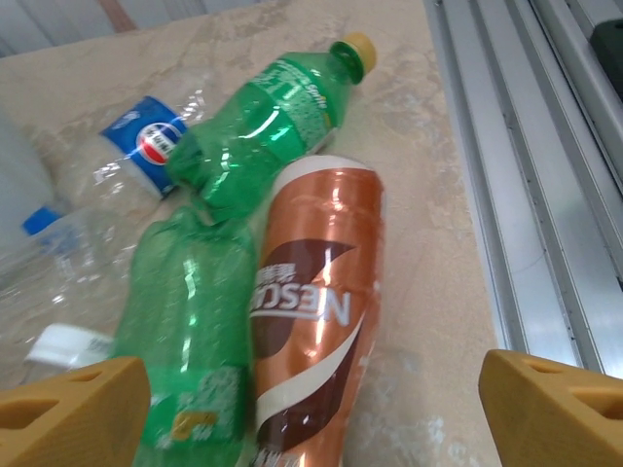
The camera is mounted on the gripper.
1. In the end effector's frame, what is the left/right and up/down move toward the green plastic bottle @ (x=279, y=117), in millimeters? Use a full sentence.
Aligning the claw with the green plastic bottle @ (x=279, y=117) in the end effector's frame takes 18 millimeters left and 35 millimeters up.
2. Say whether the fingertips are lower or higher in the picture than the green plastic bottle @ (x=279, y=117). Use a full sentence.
The fingertips are lower in the picture.
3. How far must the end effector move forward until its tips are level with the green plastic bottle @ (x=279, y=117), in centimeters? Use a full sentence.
The fingertips would draw even with the green plastic bottle @ (x=279, y=117) after a forward move of 15.4 centimeters.
